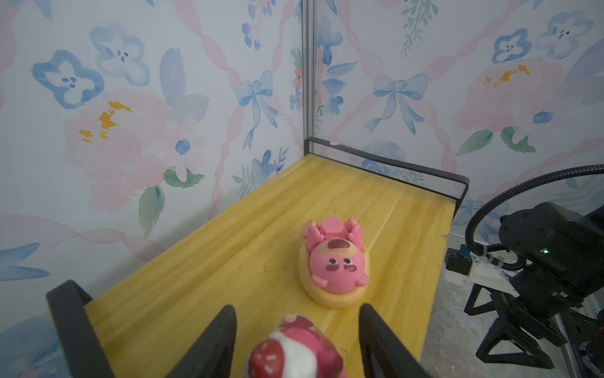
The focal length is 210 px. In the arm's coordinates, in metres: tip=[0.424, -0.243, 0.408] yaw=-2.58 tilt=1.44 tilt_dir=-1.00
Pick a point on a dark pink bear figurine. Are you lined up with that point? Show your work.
Dark pink bear figurine: pixel (296, 353)
Going straight down, the gripper lands at: (300, 363)
Gap right in the picture ≈ 0.002 m
Gap up in the picture ≈ -0.020 m, ignoring height (the point only appears above the landing spot because of the viewpoint)
Picture right, in the arm's axes = (cos(yaw), sin(yaw)) = (cos(-2.58), sin(-2.58)) = (-0.846, -0.533)
Picture up, in the arm's axes = (-sin(yaw), cos(yaw)) = (0.533, -0.846)
Move = gap right * picture right + gap up * picture up = 0.002 * (-0.846, -0.533) + (-0.020) * (0.533, -0.846) = (-0.012, 0.016) m
New position = tip + move = (0.424, -0.243) + (-0.012, 0.016) = (0.412, -0.227) m
Length of the move = sqrt((-0.012)^2 + 0.016^2) = 0.02000 m
Lined up (within 0.02 m)? 0.02000 >= 0.02, so no
